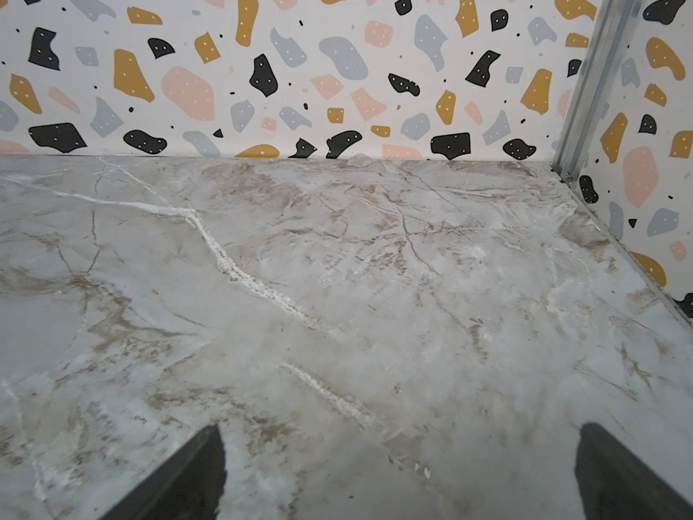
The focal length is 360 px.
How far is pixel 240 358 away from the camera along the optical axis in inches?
9.69

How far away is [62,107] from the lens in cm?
47.6

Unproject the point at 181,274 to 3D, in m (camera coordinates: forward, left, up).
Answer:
(0.306, 0.125, -0.010)

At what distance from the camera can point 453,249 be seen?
1.030 ft

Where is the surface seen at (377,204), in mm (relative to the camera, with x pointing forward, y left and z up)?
(372, -34, 54)

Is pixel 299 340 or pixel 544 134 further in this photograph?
pixel 544 134

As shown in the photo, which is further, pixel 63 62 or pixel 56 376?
pixel 63 62

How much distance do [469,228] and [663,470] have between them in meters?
0.21

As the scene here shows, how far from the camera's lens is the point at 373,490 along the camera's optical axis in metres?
0.18

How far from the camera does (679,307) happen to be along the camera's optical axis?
309 millimetres

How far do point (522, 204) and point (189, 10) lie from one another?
409 mm

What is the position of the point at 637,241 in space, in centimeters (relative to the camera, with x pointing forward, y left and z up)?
(35.9, -32.9, 1.9)

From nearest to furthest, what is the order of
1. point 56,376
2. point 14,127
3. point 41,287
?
point 56,376 → point 41,287 → point 14,127

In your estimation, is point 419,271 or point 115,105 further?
point 115,105

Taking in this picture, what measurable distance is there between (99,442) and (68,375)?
54mm

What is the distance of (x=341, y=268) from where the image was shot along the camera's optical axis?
0.30 metres

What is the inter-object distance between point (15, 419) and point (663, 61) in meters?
0.58

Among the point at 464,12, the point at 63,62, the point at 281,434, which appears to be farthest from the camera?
the point at 63,62

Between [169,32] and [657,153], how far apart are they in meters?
0.54

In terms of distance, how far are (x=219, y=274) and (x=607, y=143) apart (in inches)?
18.05

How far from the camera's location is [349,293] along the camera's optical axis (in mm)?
283

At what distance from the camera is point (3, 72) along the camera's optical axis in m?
0.46

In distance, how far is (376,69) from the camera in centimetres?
42.1
